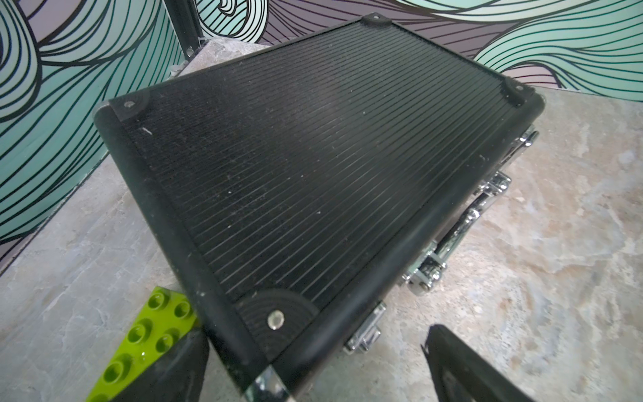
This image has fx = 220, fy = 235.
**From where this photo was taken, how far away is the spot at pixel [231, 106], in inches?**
The camera is 5.9 in from the spot at pixel [231, 106].

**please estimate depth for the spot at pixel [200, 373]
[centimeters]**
8.7 cm or so.

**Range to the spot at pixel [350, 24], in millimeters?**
It's 234 mm away.

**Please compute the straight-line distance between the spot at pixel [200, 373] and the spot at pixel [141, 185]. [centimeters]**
Somewhere around 8.5 cm.

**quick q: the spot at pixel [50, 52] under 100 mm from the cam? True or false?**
false

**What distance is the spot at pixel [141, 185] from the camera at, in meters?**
I'd estimate 0.112 m.

